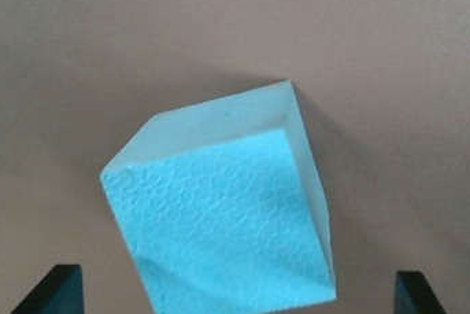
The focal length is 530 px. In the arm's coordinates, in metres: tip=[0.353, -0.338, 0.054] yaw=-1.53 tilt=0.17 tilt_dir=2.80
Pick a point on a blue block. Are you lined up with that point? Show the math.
Blue block: at (224, 211)
Spot straight below the gripper: (239, 295)
Error right in the image ~ -0.002 m
Error up in the image ~ 0.032 m
Image right, in the arm's axes = (cos(yaw), sin(yaw)) = (cos(-1.53), sin(-1.53)) = (0.041, -0.999)
Image up, in the arm's axes = (-sin(yaw), cos(yaw)) = (0.999, 0.041)
Move = error right * image right + error up * image up = -0.002 * (0.041, -0.999) + 0.032 * (0.999, 0.041) = (0.032, 0.003) m
Goal = tip + move = (0.353, -0.338) + (0.032, 0.003) = (0.385, -0.335) m
Distance to move = sqrt(0.032**2 + 0.003**2) = 0.032 m
Lined up (within 0.02 m)? 0.032 >= 0.02, so no
